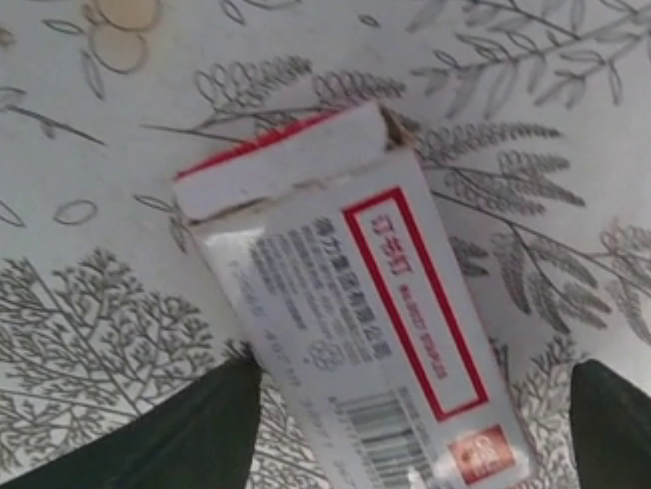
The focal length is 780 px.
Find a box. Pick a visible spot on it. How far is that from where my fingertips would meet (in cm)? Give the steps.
Where the fingertips would meet: pixel (409, 376), depth ≈ 14.9 cm
Box: pixel (315, 223), depth ≈ 12.7 cm
Ahead = object depth - fingertip depth = 12.7 - 14.9 = -2.2 cm
Right of the fingertips ≈ -1.5 cm
Down from the fingertips ≈ -2.8 cm
Distance = √(ahead² + right² + down²) = √((-2.2)² + (-1.5)² + (-2.8)²) = 3.9 cm
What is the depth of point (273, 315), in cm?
13.3
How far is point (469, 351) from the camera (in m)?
0.14
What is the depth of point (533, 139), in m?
0.14
